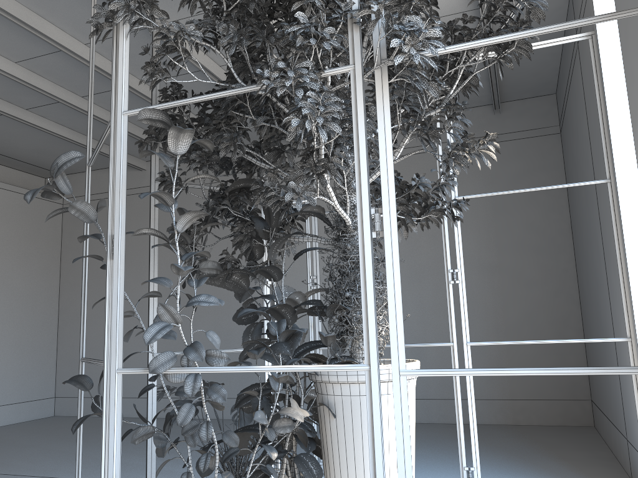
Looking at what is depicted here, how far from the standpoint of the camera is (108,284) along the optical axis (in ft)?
7.76

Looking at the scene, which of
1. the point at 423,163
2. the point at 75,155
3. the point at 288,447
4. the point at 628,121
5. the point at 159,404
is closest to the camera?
the point at 75,155

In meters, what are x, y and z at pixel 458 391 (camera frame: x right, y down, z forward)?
(1.04, 1.13, 4.09)

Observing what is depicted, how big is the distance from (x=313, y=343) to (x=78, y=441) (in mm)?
1342

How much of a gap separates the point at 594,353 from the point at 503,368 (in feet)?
16.5

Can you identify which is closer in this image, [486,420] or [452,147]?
[452,147]

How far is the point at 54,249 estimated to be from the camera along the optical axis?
32.5ft

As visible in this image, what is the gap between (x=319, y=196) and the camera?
2.61m

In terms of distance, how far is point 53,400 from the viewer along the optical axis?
9.60 m

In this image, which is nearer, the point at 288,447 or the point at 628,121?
the point at 288,447

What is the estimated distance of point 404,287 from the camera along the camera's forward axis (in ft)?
25.6

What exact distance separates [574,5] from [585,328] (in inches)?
146

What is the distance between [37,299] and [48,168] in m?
2.32

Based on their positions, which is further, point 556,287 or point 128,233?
point 556,287

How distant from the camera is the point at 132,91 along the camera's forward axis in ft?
21.6

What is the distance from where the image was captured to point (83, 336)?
9.82 ft

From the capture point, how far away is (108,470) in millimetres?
2206

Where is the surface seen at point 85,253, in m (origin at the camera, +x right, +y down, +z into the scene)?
(-1.30, 0.08, 3.09)

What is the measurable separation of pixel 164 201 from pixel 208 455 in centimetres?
116

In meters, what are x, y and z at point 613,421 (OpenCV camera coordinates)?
(2.73, 1.70, 5.13)

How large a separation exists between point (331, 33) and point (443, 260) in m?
5.93

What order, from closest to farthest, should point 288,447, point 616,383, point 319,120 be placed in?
1. point 319,120
2. point 288,447
3. point 616,383

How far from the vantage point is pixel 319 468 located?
2706 millimetres
